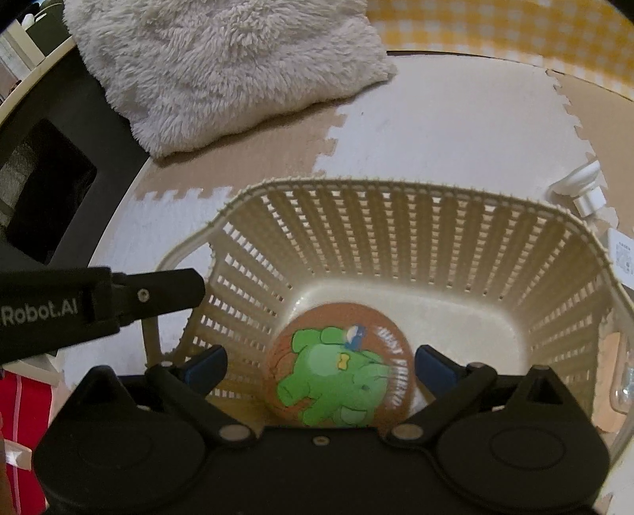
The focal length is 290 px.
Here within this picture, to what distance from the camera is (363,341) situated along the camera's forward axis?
0.140 m

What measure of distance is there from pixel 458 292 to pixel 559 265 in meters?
0.074

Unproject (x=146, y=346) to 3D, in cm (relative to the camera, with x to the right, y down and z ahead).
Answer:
(-8.2, 3.3, 11.7)

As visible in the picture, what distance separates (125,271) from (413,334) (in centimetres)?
32.0

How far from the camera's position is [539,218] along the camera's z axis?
10.0 centimetres

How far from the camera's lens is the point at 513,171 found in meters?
0.211

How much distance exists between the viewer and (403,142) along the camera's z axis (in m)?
0.258

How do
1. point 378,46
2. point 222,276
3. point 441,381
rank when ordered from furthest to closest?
point 378,46 → point 222,276 → point 441,381

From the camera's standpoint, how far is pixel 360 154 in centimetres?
26.5

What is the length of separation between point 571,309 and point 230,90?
34.7 centimetres

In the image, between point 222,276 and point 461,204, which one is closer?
point 461,204

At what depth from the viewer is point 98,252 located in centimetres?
33.8

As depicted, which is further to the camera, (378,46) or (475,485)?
(378,46)

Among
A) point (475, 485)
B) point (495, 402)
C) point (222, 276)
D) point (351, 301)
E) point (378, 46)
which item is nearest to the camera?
point (475, 485)

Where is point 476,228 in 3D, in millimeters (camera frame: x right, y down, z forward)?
(72, -22, 125)

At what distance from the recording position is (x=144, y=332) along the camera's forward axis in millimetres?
116

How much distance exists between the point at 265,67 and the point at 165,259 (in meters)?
0.240

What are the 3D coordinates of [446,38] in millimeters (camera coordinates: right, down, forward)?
(174, -336, 290)

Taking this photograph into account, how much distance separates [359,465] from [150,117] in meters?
0.415

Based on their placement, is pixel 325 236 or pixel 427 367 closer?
pixel 427 367

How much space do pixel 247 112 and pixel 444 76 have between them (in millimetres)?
252

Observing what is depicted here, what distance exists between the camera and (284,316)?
0.208 m

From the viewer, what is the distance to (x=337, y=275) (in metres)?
0.205
